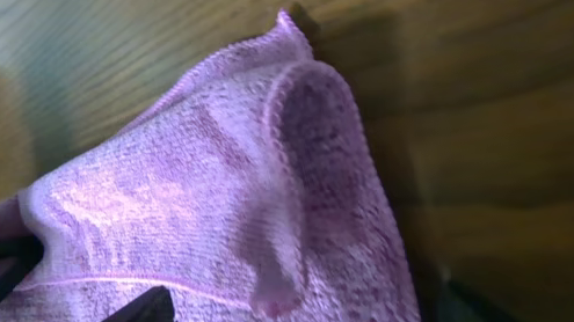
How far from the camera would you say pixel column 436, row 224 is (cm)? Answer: Approx. 9.5 centimetres
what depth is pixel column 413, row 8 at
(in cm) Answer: Approx. 9.9 centimetres
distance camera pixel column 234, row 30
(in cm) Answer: Approx. 14.1 centimetres
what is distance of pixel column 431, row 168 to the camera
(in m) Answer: Approx. 0.096 metres
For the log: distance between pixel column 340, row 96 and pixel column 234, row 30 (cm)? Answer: Approx. 6.3 centimetres
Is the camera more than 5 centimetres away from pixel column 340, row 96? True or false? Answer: True
